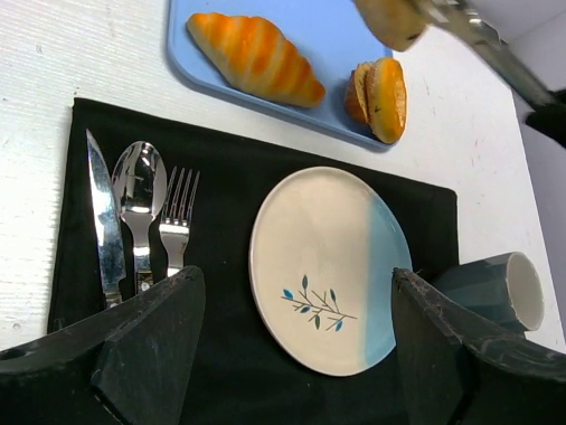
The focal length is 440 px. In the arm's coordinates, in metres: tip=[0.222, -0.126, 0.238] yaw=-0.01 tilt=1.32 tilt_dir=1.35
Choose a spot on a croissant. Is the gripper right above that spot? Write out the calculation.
Croissant: pixel (248, 49)
Where the gripper would land: (111, 335)
Gap right in the picture ≈ 0.067 m
Gap up in the picture ≈ 0.261 m
Picture right, in the arm's axes = (cos(yaw), sin(yaw)) = (cos(-0.01), sin(-0.01)) = (1.000, -0.010)
Picture up, in the arm's axes = (-sin(yaw), cos(yaw)) = (0.010, 1.000)
Move = gap right * picture right + gap up * picture up = 0.067 * (1.000, -0.010) + 0.261 * (0.010, 1.000) = (0.070, 0.260) m
Goal = tip + move = (0.222, -0.126) + (0.070, 0.260) = (0.292, 0.134) m
Distance to move = sqrt(0.070^2 + 0.260^2) = 0.269 m
Lined up (within 0.02 m)? 0.269 >= 0.02, so no
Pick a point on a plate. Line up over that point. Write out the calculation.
Plate: pixel (328, 243)
Where the gripper would land: (111, 335)
Gap right in the picture ≈ 0.190 m
Gap up in the picture ≈ 0.106 m
Picture right, in the arm's axes = (cos(yaw), sin(yaw)) = (cos(-0.01), sin(-0.01)) = (1.000, -0.010)
Picture up, in the arm's axes = (-sin(yaw), cos(yaw)) = (0.010, 1.000)
Move = gap right * picture right + gap up * picture up = 0.190 * (1.000, -0.010) + 0.106 * (0.010, 1.000) = (0.191, 0.104) m
Goal = tip + move = (0.222, -0.126) + (0.191, 0.104) = (0.413, -0.022) m
Distance to move = sqrt(0.191^2 + 0.104^2) = 0.217 m
Lined up before the move (within 0.02 m)? 0.217 >= 0.02, so no
